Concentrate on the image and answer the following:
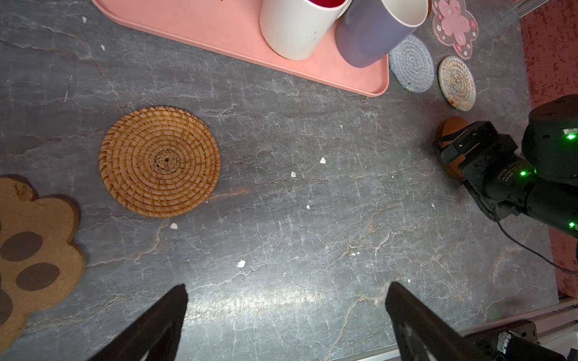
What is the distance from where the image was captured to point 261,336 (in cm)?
22.4

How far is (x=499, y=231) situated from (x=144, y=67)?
2.088 feet

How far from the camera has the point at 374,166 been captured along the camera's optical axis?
31.0 centimetres

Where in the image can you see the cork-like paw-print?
[30,247]

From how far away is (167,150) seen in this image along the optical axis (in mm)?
211

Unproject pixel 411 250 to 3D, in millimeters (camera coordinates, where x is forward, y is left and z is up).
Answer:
(316, -193, -104)

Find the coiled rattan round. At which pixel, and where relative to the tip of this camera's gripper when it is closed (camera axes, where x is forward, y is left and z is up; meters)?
[160,161], offset (0.113, 0.128, 0.067)

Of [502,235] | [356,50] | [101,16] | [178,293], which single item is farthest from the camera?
[502,235]

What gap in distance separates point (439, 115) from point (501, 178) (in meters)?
0.169

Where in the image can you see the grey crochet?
(411, 63)

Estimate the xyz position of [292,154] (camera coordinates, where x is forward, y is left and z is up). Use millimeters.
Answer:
(265, -7, 30)

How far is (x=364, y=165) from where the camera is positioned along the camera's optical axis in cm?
30.4

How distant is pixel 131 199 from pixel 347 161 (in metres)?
0.259

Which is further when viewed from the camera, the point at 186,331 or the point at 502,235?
the point at 502,235

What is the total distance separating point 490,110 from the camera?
446 mm

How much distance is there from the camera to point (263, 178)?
0.811ft

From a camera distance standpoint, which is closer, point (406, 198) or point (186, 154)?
point (186, 154)

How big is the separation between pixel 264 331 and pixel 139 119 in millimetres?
248

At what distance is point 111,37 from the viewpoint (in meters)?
0.209

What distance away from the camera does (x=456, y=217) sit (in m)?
0.362
